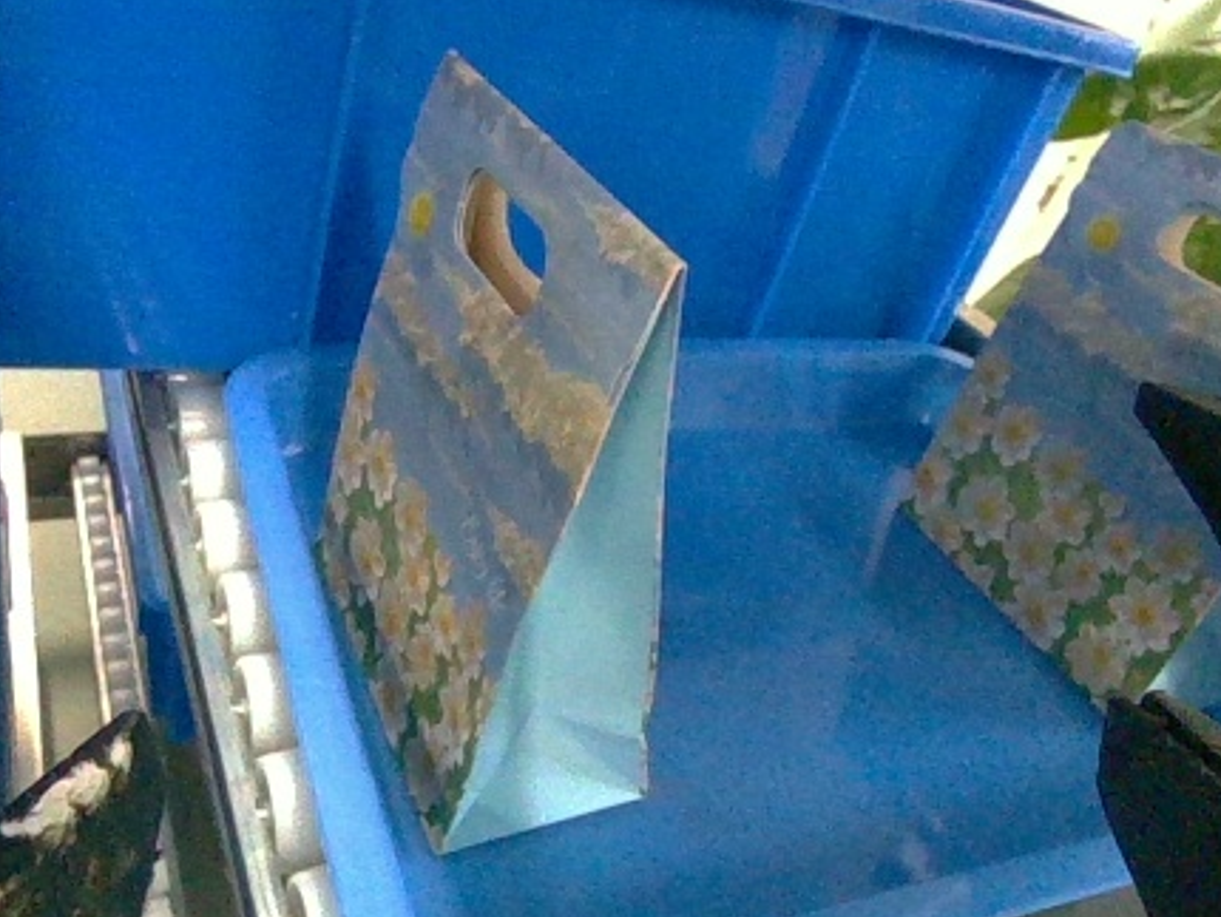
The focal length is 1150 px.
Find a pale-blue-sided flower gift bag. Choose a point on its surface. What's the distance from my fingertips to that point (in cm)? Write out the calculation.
Where the fingertips would meet: pixel (647, 750), depth ≈ 10.0 cm
Pale-blue-sided flower gift bag: pixel (509, 467), depth ≈ 24.4 cm
Forward = object depth − fingertip depth = 24.4 − 10.0 = 14.4 cm
Right of the fingertips ≈ -1.7 cm
Down from the fingertips ≈ -2.8 cm
Distance = √(forward² + right² + down²) = √(14.4² + (-1.7)² + (-2.8)²) = 14.8 cm
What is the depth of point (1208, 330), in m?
0.329
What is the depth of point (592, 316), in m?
0.218
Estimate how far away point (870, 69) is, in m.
0.445
